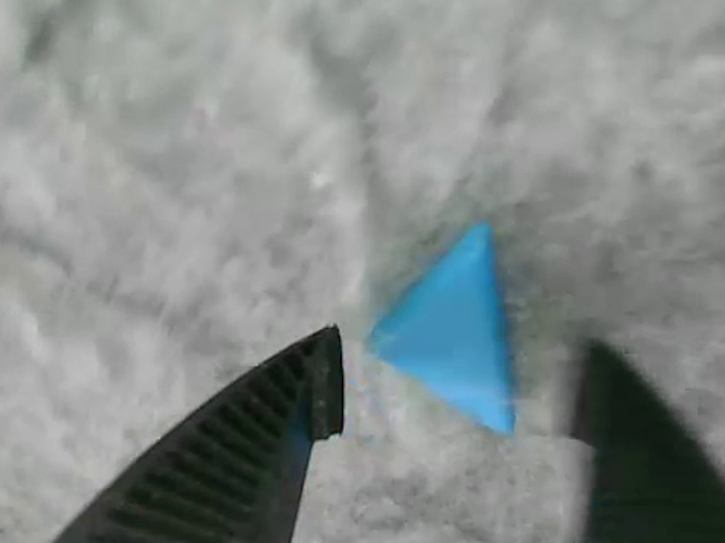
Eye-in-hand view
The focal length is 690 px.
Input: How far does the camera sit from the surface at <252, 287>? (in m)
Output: 0.13
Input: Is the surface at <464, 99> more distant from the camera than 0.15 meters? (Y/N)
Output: N.
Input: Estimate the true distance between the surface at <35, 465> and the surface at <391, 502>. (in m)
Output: 0.09
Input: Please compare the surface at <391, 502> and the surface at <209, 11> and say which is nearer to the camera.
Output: surface at <209, 11>
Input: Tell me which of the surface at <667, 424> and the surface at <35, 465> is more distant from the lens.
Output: surface at <35, 465>
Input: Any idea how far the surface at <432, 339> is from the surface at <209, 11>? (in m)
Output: 0.07
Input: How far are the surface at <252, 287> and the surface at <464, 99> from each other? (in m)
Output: 0.06
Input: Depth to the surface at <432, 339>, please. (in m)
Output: 0.13
